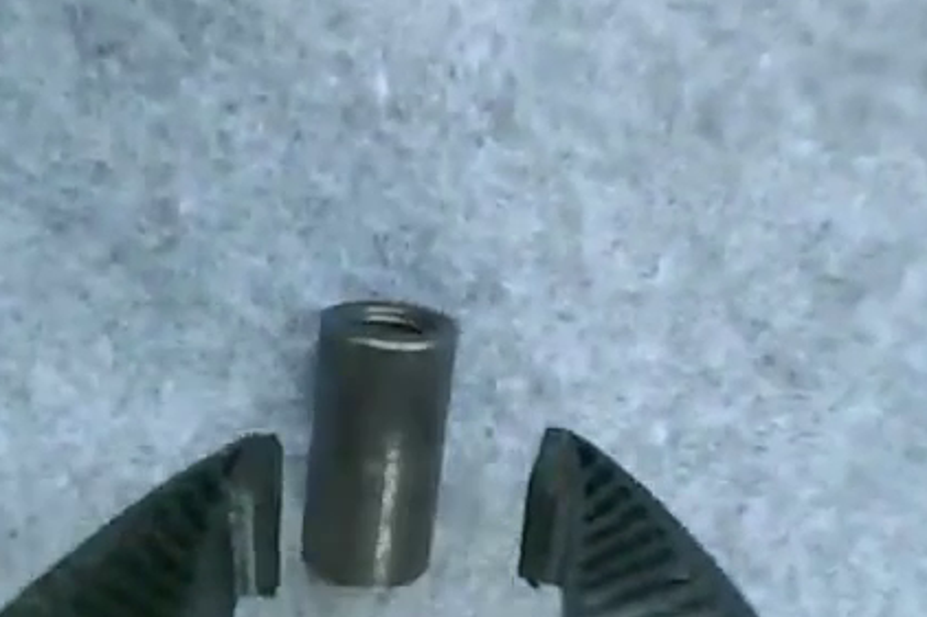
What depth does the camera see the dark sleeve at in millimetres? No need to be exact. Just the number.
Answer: 116
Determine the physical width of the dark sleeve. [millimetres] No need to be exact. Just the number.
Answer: 16
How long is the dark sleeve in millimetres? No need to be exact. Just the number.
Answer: 35
